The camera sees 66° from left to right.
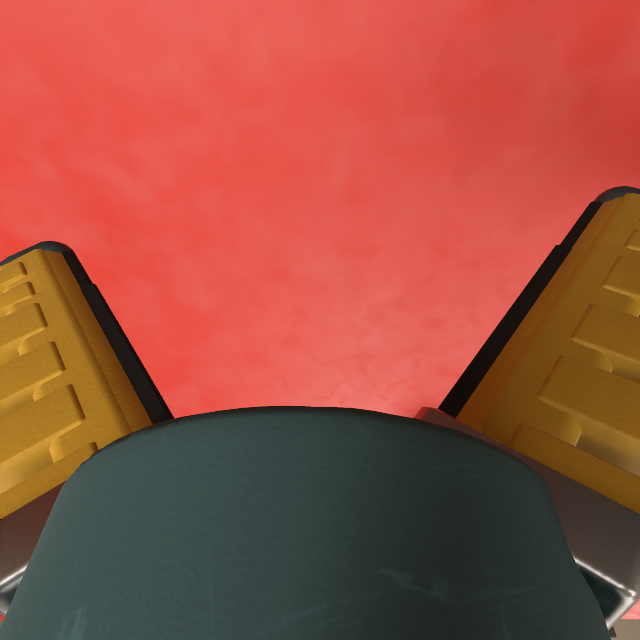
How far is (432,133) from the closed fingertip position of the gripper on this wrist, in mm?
255

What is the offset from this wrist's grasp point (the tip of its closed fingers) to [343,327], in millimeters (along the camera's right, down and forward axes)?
(21, 19, 349)

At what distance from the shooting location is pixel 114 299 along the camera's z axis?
1.477ft

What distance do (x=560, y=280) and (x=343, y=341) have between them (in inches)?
15.75

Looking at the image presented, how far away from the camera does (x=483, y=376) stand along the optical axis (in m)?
0.071

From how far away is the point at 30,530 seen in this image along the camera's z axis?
5.8 cm

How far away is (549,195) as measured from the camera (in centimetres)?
36.3

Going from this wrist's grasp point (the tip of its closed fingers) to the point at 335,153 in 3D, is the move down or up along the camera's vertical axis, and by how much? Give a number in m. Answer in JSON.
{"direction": "up", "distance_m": 0.105}

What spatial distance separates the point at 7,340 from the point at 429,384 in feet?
1.555

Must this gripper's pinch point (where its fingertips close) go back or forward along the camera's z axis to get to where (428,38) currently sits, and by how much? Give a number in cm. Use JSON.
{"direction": "forward", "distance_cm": 17.5}

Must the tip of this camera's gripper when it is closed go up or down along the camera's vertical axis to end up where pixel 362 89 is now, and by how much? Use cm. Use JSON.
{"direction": "up", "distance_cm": 13.6}

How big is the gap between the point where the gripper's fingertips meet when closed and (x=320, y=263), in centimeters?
29.8

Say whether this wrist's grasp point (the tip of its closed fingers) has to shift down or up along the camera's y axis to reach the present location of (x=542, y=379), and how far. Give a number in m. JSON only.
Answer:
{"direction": "down", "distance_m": 0.020}

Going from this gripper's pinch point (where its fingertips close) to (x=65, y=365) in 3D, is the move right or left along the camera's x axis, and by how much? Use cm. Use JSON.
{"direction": "left", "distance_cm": 4.3}

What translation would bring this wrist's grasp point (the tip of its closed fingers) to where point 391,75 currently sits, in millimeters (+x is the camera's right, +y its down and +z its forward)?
(44, -142, 190)

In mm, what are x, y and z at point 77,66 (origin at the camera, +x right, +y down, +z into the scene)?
(-153, -160, 310)

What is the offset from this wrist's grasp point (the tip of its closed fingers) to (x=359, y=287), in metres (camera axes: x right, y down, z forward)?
(0.034, -0.017, 0.313)

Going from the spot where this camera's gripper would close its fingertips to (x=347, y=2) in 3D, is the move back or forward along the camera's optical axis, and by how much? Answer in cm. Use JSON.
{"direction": "forward", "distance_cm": 16.3}

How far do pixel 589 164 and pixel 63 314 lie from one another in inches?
14.34

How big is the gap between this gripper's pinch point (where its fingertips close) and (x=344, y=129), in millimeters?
246
